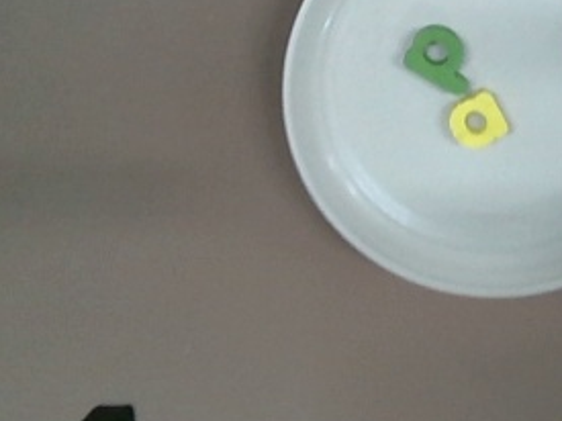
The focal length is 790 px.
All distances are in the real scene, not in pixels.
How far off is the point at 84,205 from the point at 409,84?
17.5cm

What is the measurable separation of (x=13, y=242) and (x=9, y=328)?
5.2cm

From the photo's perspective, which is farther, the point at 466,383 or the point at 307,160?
the point at 466,383

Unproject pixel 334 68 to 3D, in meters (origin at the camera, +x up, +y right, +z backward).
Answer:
(0.066, 0.025, -0.363)

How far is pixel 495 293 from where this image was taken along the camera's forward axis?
1.250 feet

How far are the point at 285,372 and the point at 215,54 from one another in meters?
0.178

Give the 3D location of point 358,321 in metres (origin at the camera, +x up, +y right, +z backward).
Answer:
(-0.059, 0.042, -0.426)

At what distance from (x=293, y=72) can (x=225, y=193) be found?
84 mm

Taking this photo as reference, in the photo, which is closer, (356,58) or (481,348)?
(356,58)

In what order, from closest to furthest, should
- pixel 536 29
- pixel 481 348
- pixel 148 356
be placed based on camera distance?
pixel 536 29, pixel 481 348, pixel 148 356

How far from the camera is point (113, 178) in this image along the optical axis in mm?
413

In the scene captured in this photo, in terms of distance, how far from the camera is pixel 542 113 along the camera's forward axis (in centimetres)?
36.0

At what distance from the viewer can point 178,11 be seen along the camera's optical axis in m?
0.372

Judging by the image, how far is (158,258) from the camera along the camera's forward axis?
0.428m

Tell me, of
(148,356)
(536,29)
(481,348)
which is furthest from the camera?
(148,356)

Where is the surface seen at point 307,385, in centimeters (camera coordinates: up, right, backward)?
(-9.5, 1.6, -44.7)

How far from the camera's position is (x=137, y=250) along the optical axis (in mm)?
428

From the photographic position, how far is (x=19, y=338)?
46.1 cm

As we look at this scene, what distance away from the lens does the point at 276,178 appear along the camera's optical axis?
0.400m

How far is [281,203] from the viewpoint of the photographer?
1.328 ft

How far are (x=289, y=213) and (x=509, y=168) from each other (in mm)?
113

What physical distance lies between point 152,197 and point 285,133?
7.6 cm
